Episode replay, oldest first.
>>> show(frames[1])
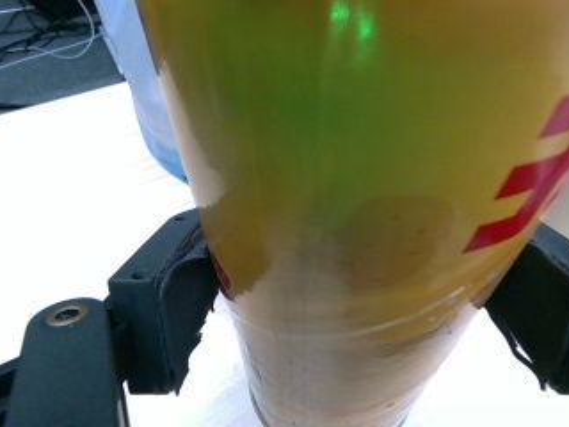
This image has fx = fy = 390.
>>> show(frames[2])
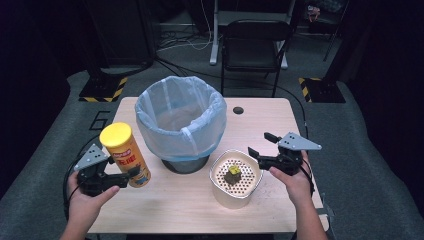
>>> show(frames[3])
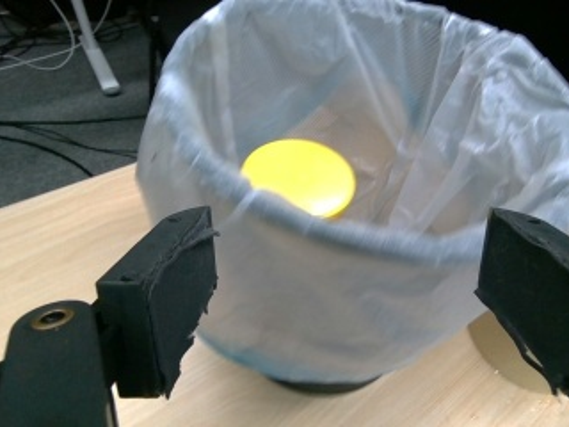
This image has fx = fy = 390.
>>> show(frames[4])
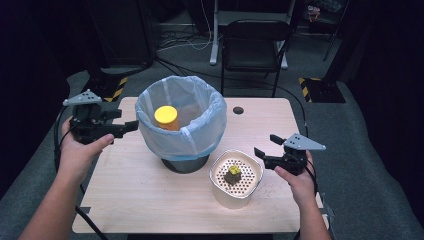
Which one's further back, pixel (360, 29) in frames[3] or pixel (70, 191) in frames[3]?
pixel (70, 191) in frames[3]
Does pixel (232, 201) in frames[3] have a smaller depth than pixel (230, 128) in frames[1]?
nope
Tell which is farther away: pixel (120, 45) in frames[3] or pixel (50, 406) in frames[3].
pixel (120, 45) in frames[3]
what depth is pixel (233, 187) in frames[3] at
16cm
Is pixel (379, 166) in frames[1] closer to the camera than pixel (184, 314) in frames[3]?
yep
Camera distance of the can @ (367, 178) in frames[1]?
5cm
